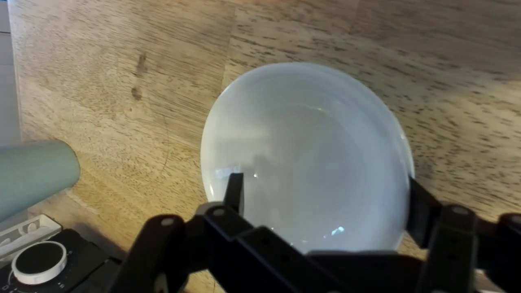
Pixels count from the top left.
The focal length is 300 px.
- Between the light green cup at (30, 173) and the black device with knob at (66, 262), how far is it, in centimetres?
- 9.6 cm
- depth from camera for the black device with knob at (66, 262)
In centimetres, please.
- 30.2 cm
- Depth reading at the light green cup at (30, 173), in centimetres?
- 29.6 cm
